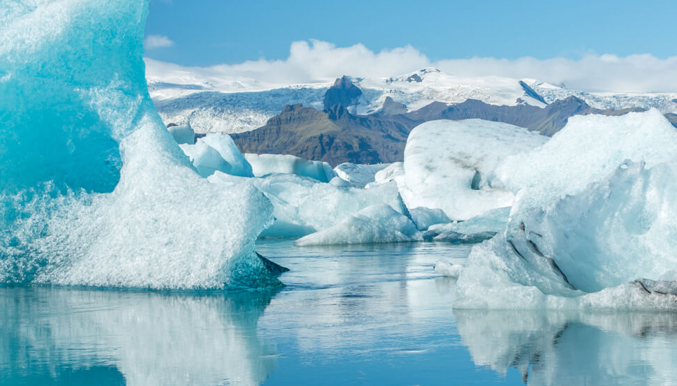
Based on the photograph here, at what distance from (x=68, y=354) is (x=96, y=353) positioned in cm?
11

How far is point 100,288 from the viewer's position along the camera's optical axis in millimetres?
7975

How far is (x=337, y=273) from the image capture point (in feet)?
31.6

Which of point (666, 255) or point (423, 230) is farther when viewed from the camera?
point (423, 230)

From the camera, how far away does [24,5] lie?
8616 mm

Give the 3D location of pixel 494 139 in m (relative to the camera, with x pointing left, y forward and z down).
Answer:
(-3.41, 22.56, -1.15)

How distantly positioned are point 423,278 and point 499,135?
47.6 feet

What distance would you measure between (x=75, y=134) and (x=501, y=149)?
14379mm

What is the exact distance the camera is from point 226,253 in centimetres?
757

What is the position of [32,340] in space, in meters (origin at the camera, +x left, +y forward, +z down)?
(1.41, 4.86, 0.69)

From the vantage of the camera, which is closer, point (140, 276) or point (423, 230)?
point (140, 276)

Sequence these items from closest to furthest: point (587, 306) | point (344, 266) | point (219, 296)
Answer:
point (587, 306), point (219, 296), point (344, 266)

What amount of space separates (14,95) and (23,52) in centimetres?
38

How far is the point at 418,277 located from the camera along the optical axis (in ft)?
29.1

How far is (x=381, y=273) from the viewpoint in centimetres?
938

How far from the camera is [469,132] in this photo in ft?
77.0

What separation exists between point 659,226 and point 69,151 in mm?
4866

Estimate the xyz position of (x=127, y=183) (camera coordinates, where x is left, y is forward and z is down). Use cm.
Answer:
(160, 806, -6)

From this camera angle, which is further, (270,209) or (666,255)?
(270,209)

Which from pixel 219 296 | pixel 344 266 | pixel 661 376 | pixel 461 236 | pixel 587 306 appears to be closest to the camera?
pixel 661 376

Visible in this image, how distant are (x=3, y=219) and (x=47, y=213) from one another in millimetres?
346

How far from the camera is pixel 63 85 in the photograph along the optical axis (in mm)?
8489

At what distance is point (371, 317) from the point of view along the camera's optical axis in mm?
5702
